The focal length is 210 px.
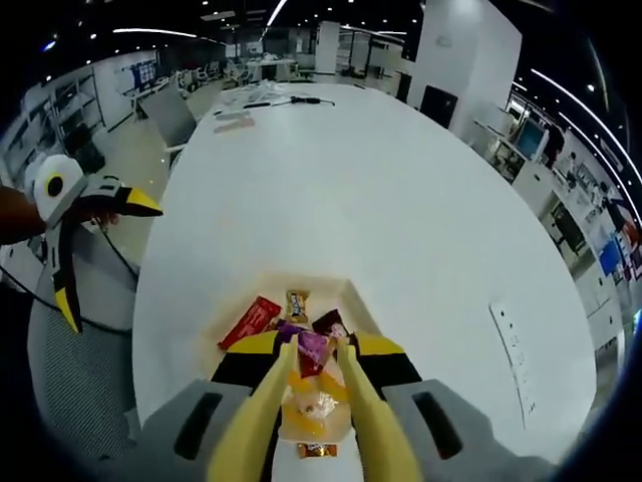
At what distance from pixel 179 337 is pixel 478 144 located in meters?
3.295

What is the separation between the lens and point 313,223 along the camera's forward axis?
14.11 inches

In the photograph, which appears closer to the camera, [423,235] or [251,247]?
[251,247]

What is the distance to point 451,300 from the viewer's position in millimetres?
282

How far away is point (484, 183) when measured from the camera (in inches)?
21.46

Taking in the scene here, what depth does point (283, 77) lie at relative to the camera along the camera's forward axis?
3.963 metres

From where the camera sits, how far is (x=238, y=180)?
1.381 feet

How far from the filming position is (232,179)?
42.3 centimetres

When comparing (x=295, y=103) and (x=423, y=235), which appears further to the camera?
(x=295, y=103)

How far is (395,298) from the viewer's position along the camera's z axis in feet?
0.923

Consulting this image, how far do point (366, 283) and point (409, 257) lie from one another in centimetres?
9.6

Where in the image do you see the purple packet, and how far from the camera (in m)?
[313,349], 0.200 m

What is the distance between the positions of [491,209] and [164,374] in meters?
0.792

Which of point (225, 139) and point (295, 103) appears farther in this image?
point (295, 103)

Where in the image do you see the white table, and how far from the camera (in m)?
(352, 171), 0.470 m

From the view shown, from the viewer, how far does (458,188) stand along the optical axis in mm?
491

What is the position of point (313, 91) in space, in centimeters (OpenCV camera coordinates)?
(-2.9, -87.8, 101.4)

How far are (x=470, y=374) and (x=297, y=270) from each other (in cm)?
31.1

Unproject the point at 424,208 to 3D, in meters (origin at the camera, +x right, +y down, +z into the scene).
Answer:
(0.229, -0.073, 0.413)

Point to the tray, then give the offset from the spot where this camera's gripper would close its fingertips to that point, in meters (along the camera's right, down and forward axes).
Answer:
[241, 301], offset (-0.114, 0.024, 0.135)
